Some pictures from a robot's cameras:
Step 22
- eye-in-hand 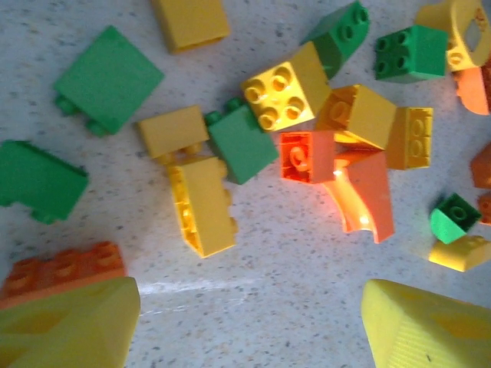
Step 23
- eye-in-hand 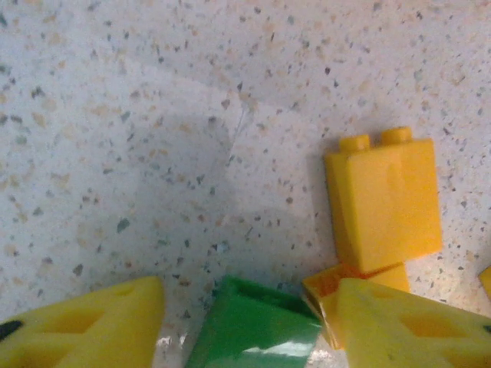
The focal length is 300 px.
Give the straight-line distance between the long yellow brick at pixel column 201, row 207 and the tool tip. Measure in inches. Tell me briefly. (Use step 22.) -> I'd put it at 2.4 in.
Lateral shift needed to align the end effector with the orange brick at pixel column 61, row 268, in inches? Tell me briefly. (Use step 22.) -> About 3.1 in to the left.
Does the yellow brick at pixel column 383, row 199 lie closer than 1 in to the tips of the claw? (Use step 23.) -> nope
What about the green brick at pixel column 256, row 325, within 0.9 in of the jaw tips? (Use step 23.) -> yep
